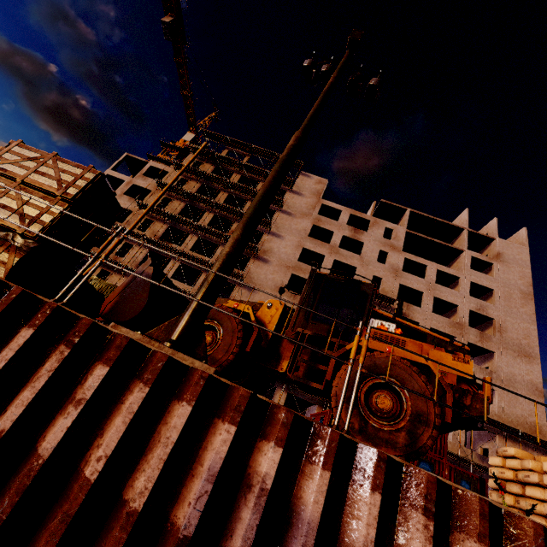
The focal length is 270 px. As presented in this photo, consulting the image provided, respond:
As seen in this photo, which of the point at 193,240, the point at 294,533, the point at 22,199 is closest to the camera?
the point at 294,533

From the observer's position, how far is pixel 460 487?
114 inches

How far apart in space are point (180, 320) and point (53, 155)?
4.75 m

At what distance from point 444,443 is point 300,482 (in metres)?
19.6

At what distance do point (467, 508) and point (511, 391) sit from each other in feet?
5.49

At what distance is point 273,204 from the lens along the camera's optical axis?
36.0 metres

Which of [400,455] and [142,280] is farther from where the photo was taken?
[142,280]

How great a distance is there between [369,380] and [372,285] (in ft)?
9.73

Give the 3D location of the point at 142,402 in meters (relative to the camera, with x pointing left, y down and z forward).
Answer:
(1.35, 1.32, 2.81)

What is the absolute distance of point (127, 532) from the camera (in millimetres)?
2320

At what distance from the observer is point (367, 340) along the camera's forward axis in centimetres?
372

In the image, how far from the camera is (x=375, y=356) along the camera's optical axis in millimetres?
5543

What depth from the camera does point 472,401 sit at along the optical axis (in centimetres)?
524

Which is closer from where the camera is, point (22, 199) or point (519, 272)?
point (22, 199)

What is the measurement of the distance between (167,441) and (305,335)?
15.1 ft

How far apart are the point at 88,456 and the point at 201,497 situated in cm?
117

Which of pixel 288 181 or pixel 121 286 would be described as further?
pixel 288 181

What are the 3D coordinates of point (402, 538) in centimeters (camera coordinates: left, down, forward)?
(-118, 244, 252)

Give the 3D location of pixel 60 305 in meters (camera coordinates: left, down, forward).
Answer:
(2.76, 0.42, 3.54)

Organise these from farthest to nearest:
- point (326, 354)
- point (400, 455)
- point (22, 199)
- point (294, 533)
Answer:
point (22, 199)
point (400, 455)
point (326, 354)
point (294, 533)

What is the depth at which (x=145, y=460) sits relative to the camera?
2.64 m

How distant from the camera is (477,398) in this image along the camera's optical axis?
5246 millimetres

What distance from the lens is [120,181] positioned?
37906 millimetres
